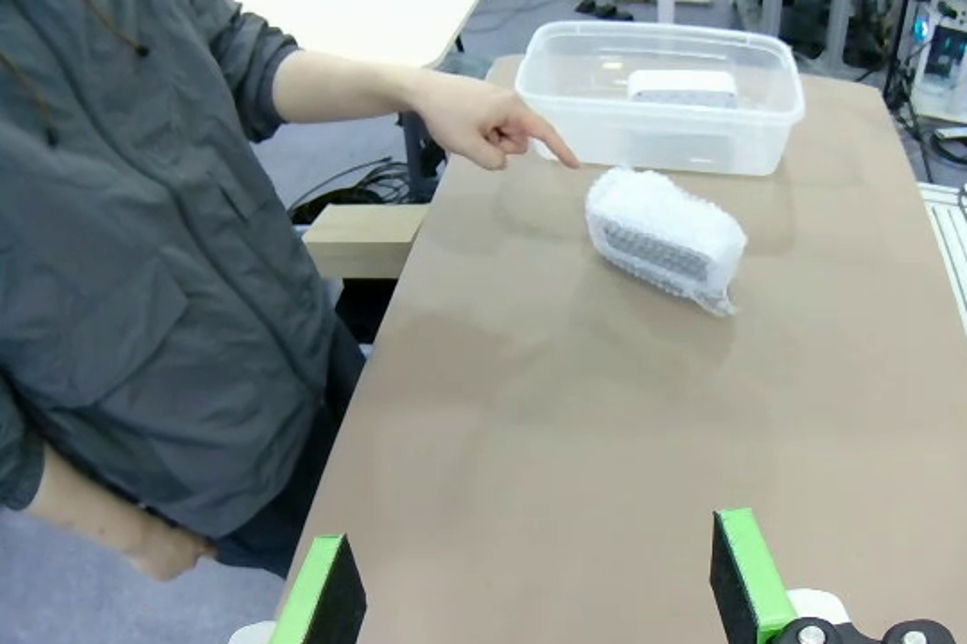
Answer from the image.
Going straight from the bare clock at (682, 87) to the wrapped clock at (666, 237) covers 27.4 centimeters.
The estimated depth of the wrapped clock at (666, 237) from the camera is 57.3 centimeters.
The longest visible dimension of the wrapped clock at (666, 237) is 15.7 centimeters.
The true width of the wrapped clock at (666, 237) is 9.3 centimeters.
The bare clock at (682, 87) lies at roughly 72.7 centimeters from the camera.
